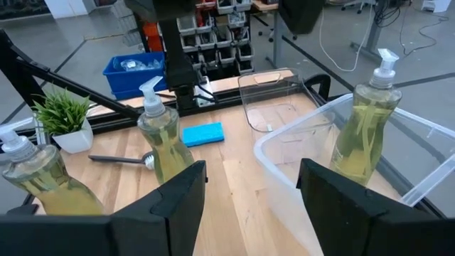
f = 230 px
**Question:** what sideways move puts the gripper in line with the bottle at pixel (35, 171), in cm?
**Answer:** Left 25.6 centimetres

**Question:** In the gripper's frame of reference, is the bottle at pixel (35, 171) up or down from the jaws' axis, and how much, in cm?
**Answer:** Down 9.6 centimetres

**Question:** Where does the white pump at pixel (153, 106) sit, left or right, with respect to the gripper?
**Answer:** Left

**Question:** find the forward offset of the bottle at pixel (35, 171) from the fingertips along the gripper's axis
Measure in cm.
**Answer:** 15.4 centimetres

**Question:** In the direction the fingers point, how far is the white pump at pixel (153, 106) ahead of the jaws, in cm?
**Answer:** 21.9 centimetres

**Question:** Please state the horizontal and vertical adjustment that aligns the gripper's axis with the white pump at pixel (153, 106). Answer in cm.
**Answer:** Left 11.7 centimetres, down 2.9 centimetres

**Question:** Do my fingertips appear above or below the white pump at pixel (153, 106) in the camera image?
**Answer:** Below

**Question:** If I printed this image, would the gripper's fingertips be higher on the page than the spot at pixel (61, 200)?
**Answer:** Yes

